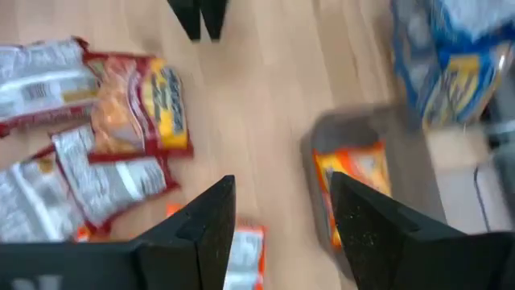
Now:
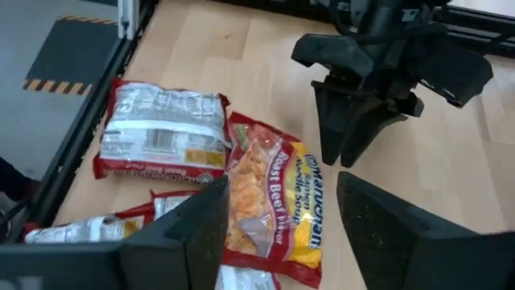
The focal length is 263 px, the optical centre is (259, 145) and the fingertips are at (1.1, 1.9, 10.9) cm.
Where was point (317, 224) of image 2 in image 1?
[176, 117]
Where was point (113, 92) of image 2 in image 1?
out of view
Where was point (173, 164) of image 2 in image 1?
[56, 108]
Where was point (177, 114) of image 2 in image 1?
[41, 67]
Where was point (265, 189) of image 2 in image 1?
[127, 105]
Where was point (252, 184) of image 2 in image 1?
[114, 103]
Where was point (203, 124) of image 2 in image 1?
[69, 68]
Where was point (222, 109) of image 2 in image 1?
[82, 50]
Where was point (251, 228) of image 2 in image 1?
[123, 133]
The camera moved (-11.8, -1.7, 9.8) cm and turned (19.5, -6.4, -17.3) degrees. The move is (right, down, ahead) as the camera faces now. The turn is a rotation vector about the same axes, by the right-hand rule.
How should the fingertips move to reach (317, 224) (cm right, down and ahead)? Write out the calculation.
Same point in image 1: (176, 117)
Lens distortion: small
Corrected for the turn = (176, 117) rotated by (-19.5, 6.4, 17.3) degrees = (205, 187)
Shift in x = 205 − 317 = -112 px
Pixels from centre = 205 − 259 = -54 px
Depth = (focal length × move right − pixels from centre × move ahead) / shift = (263 × (-11.8) − (-54) × 9.8) / (-112) = (-3103.4 − (-529.2)) / (-112) = -2574.2 / (-112) = 23.0 cm
Right of the camera = (x − centre x) × depth / focal length = (317 − 259) × 23.0 / 263 = 5.1 cm
Down from the camera = (y − centre y) × depth / focal length = (224 − 145) × 23.0 / 263 = 6.9 cm
From the fingertips = (right, down, depth) − fingertips = (5.1, 6.9, 23.0) − (1.1, 1.9, 10.9) = (4.0, 5.0, 12.1) cm
Between the fingers? no
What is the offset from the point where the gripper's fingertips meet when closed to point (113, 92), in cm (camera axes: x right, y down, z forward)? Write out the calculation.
Same point in image 1: out of view, so can't triangulate
Estimated depth ≈ 27.5 cm
Right of the camera ≈ -15.5 cm
Down from the camera ≈ -5.7 cm
From the fingertips = (right, down, depth) − fingertips = (-15.5, -5.7, 27.5) − (1.1, 1.9, 10.9) = (-16.6, -7.6, 16.6) cm
Between the fingers? no
